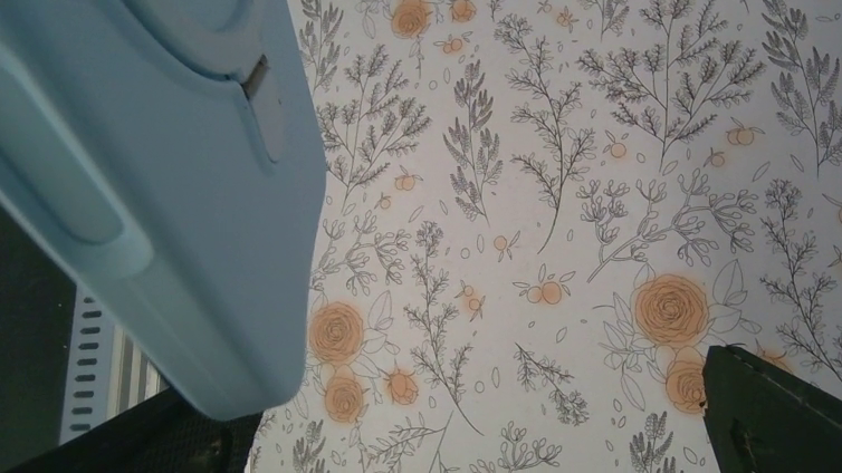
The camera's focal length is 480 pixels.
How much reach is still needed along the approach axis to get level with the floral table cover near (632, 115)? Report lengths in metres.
About 0.215 metres, forward only.
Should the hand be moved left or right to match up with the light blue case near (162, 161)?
I'd say left.
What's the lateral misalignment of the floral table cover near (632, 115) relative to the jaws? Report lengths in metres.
Estimate: 0.087 metres right.
